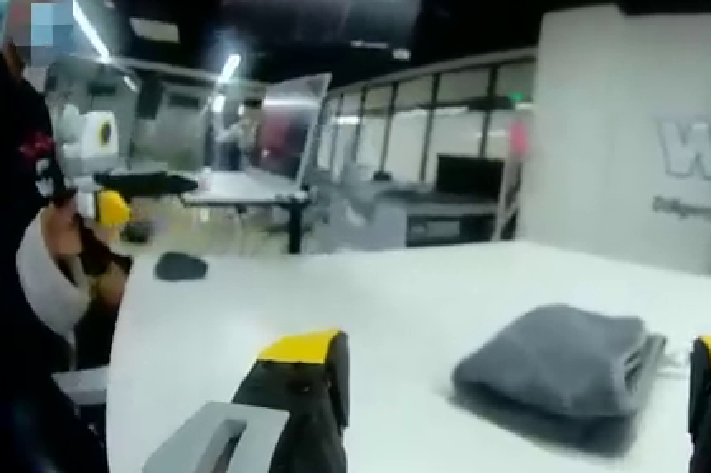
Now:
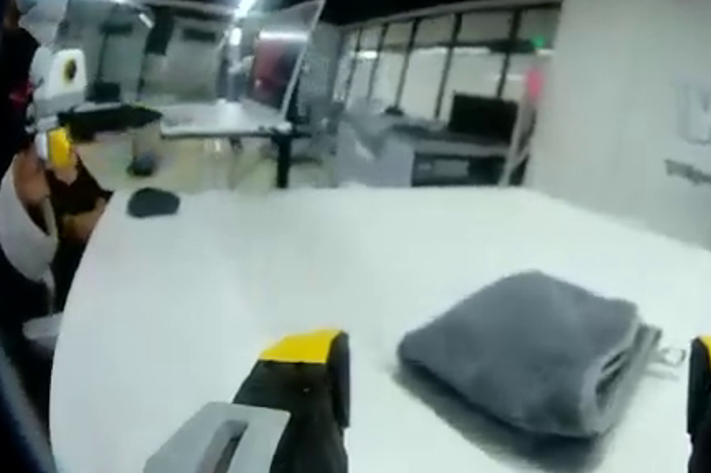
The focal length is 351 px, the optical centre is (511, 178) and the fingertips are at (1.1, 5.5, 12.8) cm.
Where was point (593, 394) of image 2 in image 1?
[622, 381]
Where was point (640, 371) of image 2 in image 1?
[652, 372]
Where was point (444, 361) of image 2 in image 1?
[498, 374]
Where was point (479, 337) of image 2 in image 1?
[522, 352]
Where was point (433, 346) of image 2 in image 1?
[485, 365]
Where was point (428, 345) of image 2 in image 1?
[481, 365]
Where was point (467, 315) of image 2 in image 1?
[510, 338]
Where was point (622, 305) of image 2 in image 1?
[631, 321]
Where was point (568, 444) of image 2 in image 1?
[608, 430]
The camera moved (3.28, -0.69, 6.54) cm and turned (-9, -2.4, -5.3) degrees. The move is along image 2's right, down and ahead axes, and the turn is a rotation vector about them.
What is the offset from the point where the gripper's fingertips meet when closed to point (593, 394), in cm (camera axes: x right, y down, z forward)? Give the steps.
Match in image 1: (622, 381)
Lens distortion: large, but it has little effect on this depth
Corrected for the turn = (622, 381) rotated by (9, 2.4, 5.3) degrees = (614, 324)
Disparity in y = 324 - 394 = -70 px
Pixels from centre = 324 - 178 = 146 px
Depth = (focal length · move down - pixels from centre · move ahead) / disparity = (351 · (-0.69) - 146 · 6.54) / (-70) = (-242.19 - 954.84) / (-70) = -1197.03 / (-70) = 17.1 cm
Right of the camera ≈ 4.7 cm
Down from the camera ≈ 12.5 cm
Offset = (right, down, depth) - fingertips = (4.7, 12.5, 17.1) - (1.1, 5.5, 12.8) = (3.6, 7.0, 4.3) cm
Would closing now pinch that exact spot? no
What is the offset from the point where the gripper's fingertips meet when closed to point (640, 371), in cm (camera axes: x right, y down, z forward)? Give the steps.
Match in image 1: (652, 372)
Lens distortion: too large to triangulate
Depth by eye ≈ 24.2 cm
Right of the camera ≈ 10.6 cm
Down from the camera ≈ 15.8 cm
Offset = (right, down, depth) - fingertips = (10.6, 15.8, 24.2) - (1.1, 5.5, 12.8) = (9.5, 10.3, 11.4) cm
Would closing now pinch that exact spot? no
